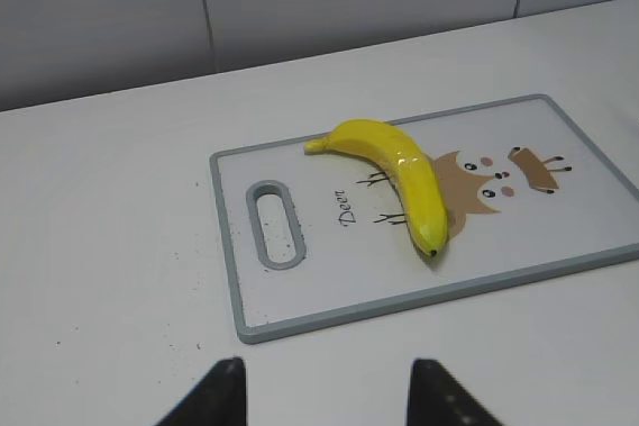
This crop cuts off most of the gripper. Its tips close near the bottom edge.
Operator: Horizontal alignment with the banana at <374, 141> requires moving which way, left or right? Return JSON.
Robot: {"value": "right"}
Operator: Give the along-axis distance from the fingertip plane to the banana at <374, 141>. (in mm) Return JSON.
Robot: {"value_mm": 401}
